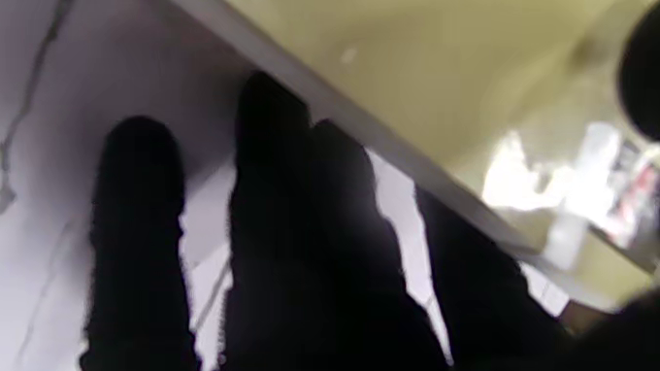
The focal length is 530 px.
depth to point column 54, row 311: 12.9 cm
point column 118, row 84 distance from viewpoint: 11.9 cm
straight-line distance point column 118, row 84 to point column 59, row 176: 2.4 cm
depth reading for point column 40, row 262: 12.2 cm
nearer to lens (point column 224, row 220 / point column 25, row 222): Point column 25, row 222
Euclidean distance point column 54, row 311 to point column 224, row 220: 4.5 cm
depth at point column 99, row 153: 12.2 cm
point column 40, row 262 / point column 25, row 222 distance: 1.0 cm
